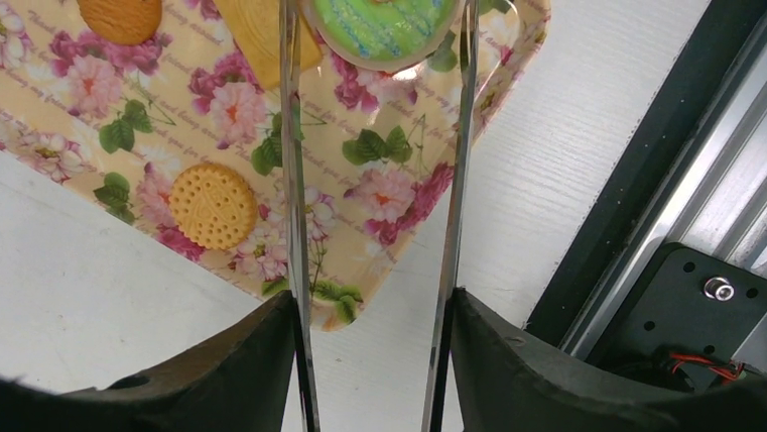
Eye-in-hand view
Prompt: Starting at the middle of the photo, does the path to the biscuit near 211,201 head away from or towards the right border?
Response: away from

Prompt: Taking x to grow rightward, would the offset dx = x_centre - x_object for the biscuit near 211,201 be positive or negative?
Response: positive

